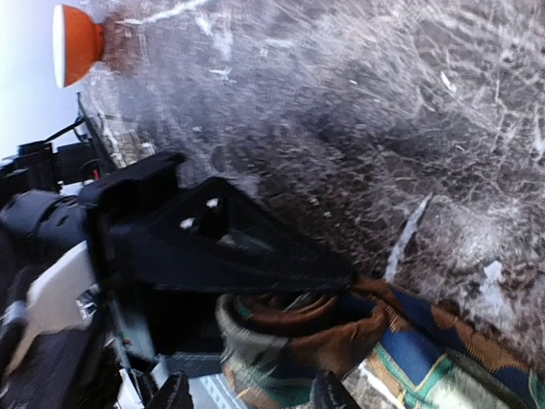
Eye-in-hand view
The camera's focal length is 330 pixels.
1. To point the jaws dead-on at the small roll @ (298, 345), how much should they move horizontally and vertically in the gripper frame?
1.5 cm right, 0.8 cm up
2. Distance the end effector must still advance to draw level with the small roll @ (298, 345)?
about 1.1 cm
